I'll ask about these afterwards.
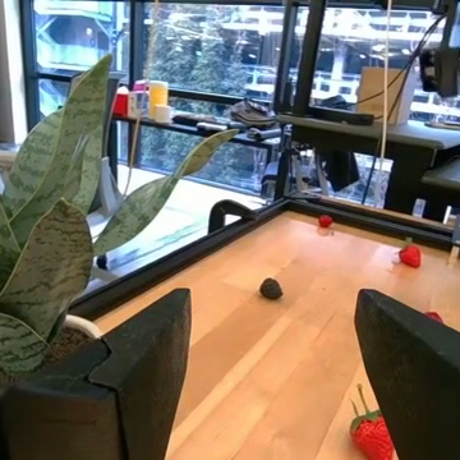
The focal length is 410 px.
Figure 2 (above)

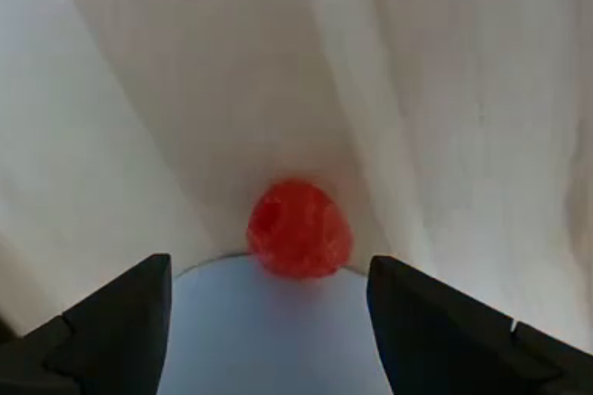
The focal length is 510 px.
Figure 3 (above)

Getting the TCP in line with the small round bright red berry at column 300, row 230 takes 7 mm right and 5 mm up.
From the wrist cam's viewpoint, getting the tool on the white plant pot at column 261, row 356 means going down.
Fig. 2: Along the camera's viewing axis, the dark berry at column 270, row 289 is 494 mm out.
